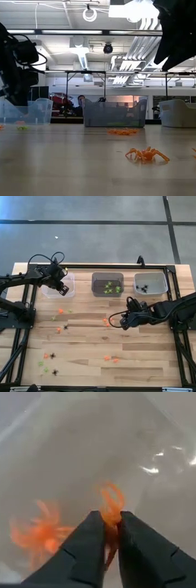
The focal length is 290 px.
Estimate the distance that separates pixel column 98, row 568 and the tiny orange trinket seen at column 110, row 502. Measure in centimetres.
=> 6.9 centimeters
Estimate the camera's range to pixel column 127, row 572. Measure in centimetres.
=> 8.7 centimeters
Estimate the distance between the camera and the tiny orange trinket seen at column 110, row 502. Measure in centimetres.
=> 13.5 centimeters
Tell me: pixel column 98, row 568 or pixel column 90, row 442, which is nearer the camera?
=> pixel column 98, row 568
Calculate the distance from pixel column 70, row 565 to pixel column 167, row 429. Measure in centimetres.
=> 11.1 centimeters
